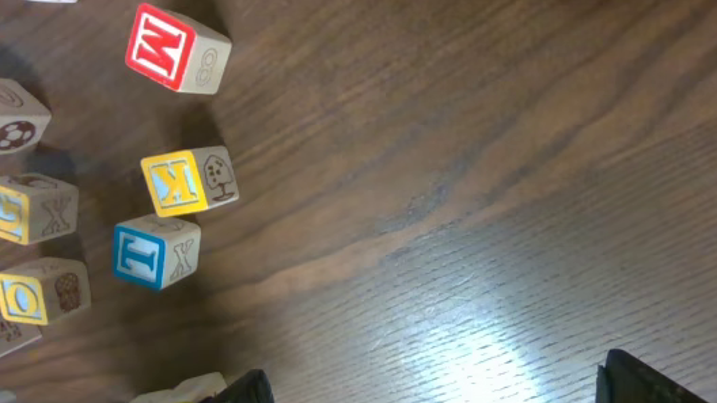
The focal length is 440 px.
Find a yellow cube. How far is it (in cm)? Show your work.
Pixel: (189, 175)
Edges: (184, 151), (196, 212)
Apparent span = sqrt((196 - 184)^2 + (212 - 151)^2) = 62 px
Physical span: about 3.0 cm
Depth = focal length * physical span / apparent span = 440 * 3.0 / 62 = 21.3 cm
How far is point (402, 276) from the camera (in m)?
0.246
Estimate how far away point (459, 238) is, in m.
0.236
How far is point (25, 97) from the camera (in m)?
0.246
